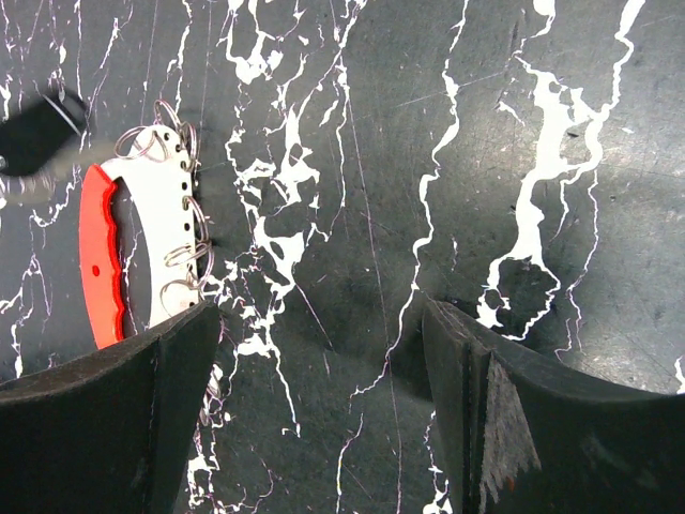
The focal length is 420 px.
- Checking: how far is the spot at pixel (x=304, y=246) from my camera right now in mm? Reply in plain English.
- Maybe 184 millimetres.
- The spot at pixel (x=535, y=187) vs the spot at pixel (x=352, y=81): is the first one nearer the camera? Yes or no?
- yes
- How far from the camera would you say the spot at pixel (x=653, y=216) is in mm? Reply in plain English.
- 129 millimetres, roughly.
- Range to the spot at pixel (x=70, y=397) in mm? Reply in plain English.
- It's about 66 millimetres away.
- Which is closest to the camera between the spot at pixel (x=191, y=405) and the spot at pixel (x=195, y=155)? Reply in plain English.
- Should be the spot at pixel (x=191, y=405).
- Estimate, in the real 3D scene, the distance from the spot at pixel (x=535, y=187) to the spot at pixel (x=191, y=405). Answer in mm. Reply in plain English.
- Looks like 129 millimetres.
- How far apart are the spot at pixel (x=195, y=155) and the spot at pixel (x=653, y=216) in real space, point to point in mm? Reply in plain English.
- Straight line: 188 millimetres.
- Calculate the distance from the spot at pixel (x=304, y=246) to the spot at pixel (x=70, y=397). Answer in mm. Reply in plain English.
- I'd say 124 millimetres.
